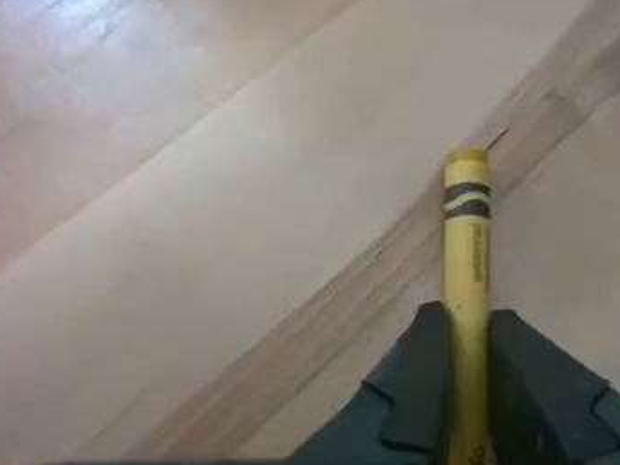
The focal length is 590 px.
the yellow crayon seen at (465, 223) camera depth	96 mm.
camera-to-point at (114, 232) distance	110 mm.
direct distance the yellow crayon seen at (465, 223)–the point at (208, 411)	52 mm.
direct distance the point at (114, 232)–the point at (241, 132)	28 mm.
